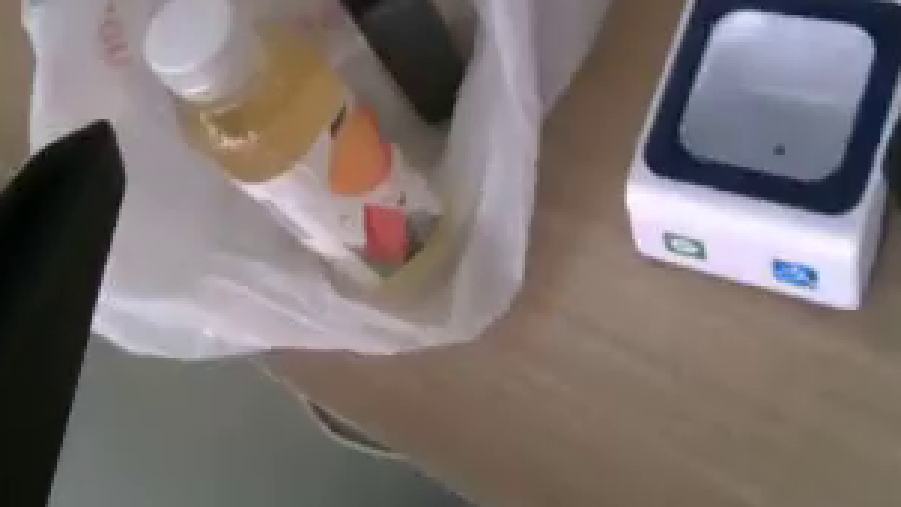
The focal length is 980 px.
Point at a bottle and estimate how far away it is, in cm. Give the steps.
Pixel: (278, 123)
Endpoints: (237, 184), (341, 80)
Size in the image = √((341 - 237)² + (184 - 80)²) = 147 px
Real size ≈ 5.6 cm
Depth = focal length × real size / size in the image = 980 × 5.6 / 147 = 37.3 cm
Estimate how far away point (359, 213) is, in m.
0.414
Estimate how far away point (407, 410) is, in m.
0.442
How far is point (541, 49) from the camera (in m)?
0.454
